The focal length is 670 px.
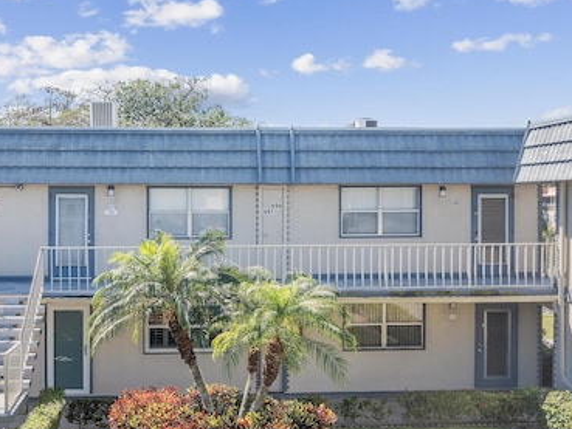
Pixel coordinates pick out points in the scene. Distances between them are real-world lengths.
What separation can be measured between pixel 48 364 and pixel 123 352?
5.55 ft

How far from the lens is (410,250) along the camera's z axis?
15327 mm

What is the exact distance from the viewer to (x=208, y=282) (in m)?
11.4

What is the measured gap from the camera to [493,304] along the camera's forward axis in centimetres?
1656

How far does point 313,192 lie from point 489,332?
5404 mm

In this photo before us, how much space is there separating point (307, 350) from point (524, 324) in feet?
24.6

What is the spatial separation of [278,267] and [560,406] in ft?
21.1

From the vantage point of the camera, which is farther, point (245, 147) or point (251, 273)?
point (245, 147)

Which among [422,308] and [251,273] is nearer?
[251,273]

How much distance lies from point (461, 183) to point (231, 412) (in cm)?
814

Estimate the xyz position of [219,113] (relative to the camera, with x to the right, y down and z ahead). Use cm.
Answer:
(-494, -745, 4913)

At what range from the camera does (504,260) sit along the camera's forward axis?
56.4 ft

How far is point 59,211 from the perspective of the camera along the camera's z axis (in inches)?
606

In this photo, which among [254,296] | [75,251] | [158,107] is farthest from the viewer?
[158,107]

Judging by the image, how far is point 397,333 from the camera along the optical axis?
1626 centimetres

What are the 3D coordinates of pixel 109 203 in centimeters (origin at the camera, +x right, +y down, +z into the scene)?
(-417, -26, 1546)

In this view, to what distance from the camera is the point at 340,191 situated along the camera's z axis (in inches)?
647

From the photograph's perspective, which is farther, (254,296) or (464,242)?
(464,242)

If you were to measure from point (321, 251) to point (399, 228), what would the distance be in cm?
206

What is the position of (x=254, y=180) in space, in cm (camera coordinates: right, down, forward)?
(-73, -79, 1553)

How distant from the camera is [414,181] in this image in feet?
53.2

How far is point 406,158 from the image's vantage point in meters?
16.3

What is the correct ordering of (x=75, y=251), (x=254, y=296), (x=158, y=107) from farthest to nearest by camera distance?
1. (x=158, y=107)
2. (x=75, y=251)
3. (x=254, y=296)
